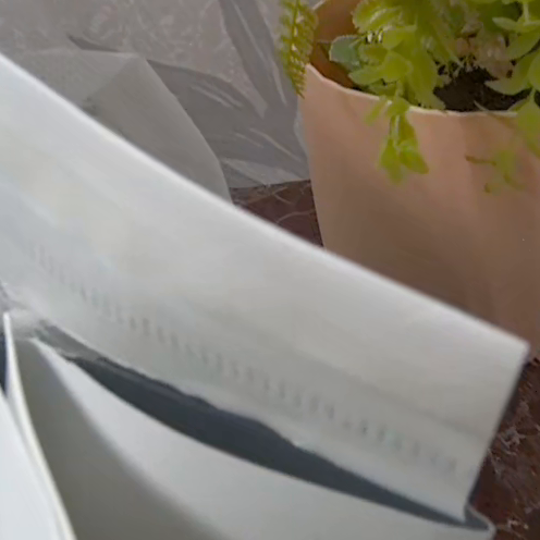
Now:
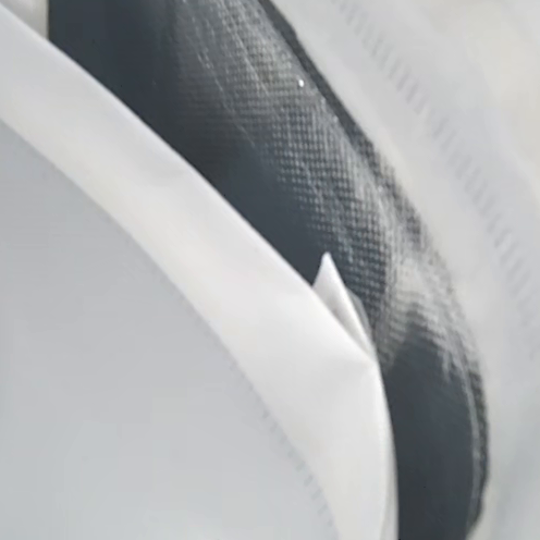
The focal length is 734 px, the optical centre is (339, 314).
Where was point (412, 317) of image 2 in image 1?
moved
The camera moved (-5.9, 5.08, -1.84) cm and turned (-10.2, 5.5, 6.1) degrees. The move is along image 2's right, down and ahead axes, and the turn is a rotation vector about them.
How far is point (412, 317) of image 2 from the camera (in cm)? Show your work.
In image 1: it moved, so can't triangulate
Depth by eye ≈ 9.0 cm
